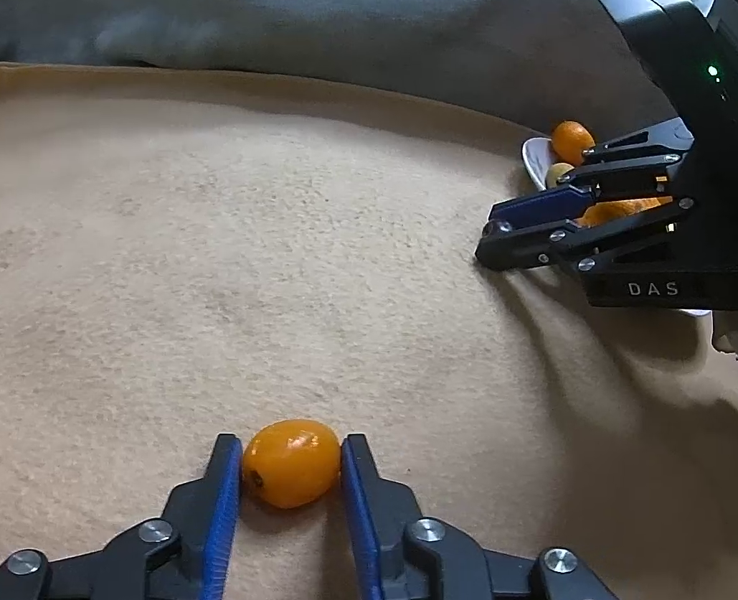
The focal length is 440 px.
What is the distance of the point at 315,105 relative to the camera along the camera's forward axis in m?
0.275

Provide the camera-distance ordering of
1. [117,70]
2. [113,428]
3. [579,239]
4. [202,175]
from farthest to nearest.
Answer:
[117,70] > [202,175] > [579,239] > [113,428]

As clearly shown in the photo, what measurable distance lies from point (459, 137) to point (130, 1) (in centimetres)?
24.6

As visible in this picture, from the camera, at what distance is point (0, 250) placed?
0.131m

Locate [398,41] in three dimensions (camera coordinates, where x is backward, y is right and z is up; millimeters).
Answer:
(-255, 26, 169)

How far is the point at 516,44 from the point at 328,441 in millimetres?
299

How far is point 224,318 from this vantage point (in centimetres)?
14.7

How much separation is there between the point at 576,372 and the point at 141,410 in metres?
0.179

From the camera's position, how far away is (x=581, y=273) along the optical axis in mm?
156

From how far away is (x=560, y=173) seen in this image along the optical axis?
0.903ft

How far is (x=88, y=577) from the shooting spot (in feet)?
0.185

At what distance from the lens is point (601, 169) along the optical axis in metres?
0.193

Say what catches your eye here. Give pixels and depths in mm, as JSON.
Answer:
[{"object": "tan blanket", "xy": [158, 303], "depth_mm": 142}, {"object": "small orange fruit", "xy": [292, 464], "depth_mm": 104}]

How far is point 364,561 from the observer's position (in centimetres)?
7.4

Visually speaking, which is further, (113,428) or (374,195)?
(374,195)

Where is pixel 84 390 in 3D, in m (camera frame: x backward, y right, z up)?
(-0.111, -0.085, -0.026)

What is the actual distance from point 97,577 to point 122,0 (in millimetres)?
307

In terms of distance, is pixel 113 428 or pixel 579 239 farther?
pixel 579 239
